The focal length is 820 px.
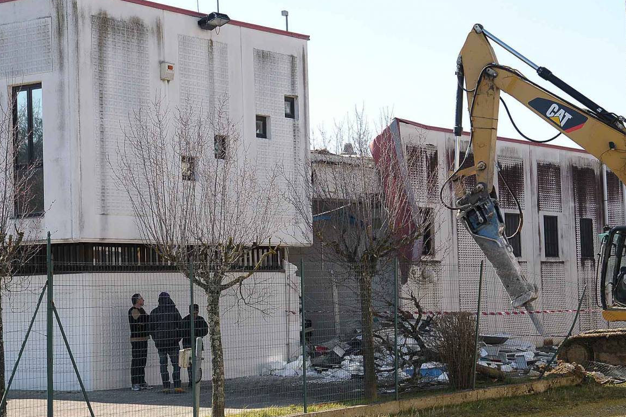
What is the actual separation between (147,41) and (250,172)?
3659 millimetres

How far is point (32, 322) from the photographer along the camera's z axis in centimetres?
1011

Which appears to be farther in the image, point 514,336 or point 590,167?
point 590,167

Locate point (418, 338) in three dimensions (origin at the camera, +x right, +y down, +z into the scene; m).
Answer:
(1.99, 2.46, 15.43)

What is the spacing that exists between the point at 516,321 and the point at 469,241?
3.64 meters

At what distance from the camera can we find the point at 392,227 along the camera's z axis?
15.1m

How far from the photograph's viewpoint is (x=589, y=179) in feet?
94.1

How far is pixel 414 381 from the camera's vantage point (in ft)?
48.7

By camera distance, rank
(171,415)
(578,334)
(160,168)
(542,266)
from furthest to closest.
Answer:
(542,266), (578,334), (160,168), (171,415)

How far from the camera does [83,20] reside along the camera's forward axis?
17055 millimetres

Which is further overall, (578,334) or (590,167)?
(590,167)

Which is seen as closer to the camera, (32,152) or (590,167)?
(32,152)

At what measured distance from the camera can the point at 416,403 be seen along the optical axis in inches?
544

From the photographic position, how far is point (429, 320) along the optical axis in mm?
15645

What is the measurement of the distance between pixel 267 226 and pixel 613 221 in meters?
17.0

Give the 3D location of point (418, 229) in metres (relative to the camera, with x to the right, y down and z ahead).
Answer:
(2.10, 0.41, 16.21)

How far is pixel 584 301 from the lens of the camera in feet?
86.8

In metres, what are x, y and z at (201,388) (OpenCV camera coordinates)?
(-2.16, 3.49, 15.85)

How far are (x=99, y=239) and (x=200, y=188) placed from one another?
2416 mm

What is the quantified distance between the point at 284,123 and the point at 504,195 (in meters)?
9.03

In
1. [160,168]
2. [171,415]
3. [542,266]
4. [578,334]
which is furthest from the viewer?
[542,266]

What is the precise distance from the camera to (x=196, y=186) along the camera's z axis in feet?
58.8

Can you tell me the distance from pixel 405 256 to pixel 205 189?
8051mm
